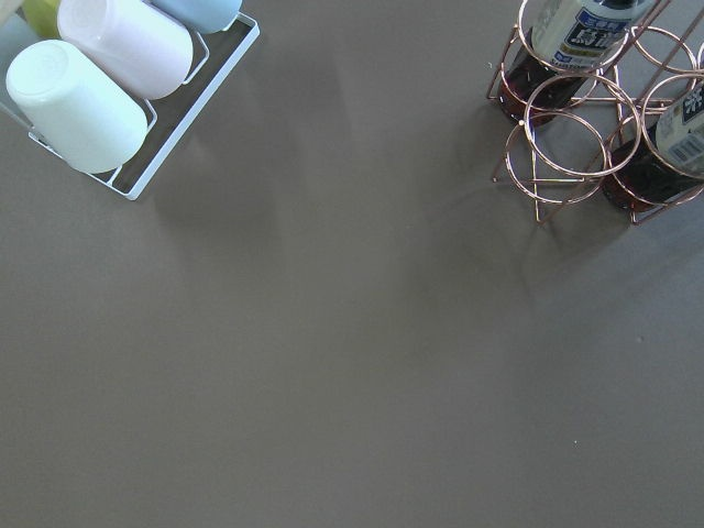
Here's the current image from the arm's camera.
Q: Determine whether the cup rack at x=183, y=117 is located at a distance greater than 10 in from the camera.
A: yes
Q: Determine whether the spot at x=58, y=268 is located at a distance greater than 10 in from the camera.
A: yes
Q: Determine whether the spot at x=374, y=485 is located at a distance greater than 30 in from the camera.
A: no
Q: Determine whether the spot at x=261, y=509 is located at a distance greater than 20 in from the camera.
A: no
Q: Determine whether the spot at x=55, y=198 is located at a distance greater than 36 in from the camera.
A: no
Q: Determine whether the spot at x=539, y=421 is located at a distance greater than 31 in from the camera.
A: no
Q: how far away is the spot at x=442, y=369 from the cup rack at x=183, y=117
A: 11.5 in
